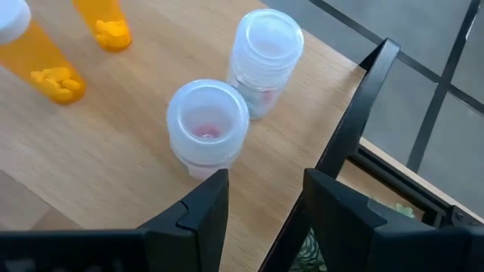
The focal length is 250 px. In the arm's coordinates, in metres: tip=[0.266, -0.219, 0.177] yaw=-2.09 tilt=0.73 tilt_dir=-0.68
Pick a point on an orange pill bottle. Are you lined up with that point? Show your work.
Orange pill bottle: pixel (107, 18)
Where the gripper would land if lowered vertically: (254, 191)
Gap right in the picture ≈ -0.090 m
Gap up in the picture ≈ 0.089 m
Picture right, in the arm's axes = (cos(yaw), sin(yaw)) = (cos(-2.09), sin(-2.09)) = (-0.496, -0.868)
Picture up, in the arm's axes = (-sin(yaw), cos(yaw)) = (0.868, -0.496)
Move = gap right · picture right + gap up · picture up = -0.090 · (-0.496, -0.868) + 0.089 · (0.868, -0.496) = (0.122, 0.034) m
Target = tip + move = (0.266, -0.219) + (0.122, 0.034) = (0.388, -0.185) m
Distance to move = √(0.122² + 0.034²) = 0.127 m
Lined up (within 0.02 m)? 0.127 ≥ 0.02, so no
